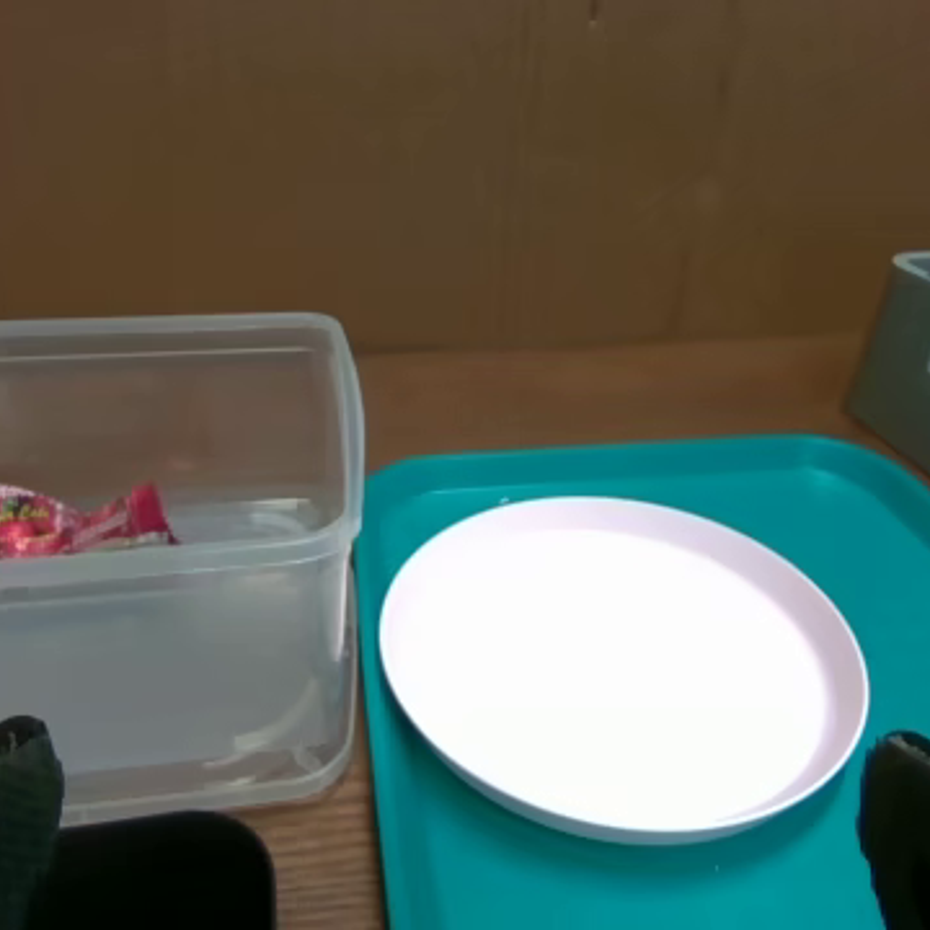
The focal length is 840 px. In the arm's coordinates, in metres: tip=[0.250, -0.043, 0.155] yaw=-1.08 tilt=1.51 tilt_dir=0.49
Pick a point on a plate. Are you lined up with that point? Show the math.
Plate: at (626, 672)
Going straight down, the gripper lands: below the image
Gap right in the image ≈ 0.072 m
Gap up in the image ≈ 0.184 m
Image right, in the arm's axes = (cos(yaw), sin(yaw)) = (cos(-1.08), sin(-1.08)) = (0.471, -0.882)
Image up, in the arm's axes = (-sin(yaw), cos(yaw)) = (0.882, 0.471)
Move = gap right × image right + gap up × image up = 0.072 × (0.471, -0.882) + 0.184 × (0.882, 0.471) = (0.196, 0.023) m
Target = tip + move = (0.250, -0.043) + (0.196, 0.023) = (0.446, -0.020) m
Length of the move = √(0.196² + 0.023²) = 0.197 m
Lined up (within 0.02 m)? 0.197 ≥ 0.02, so no
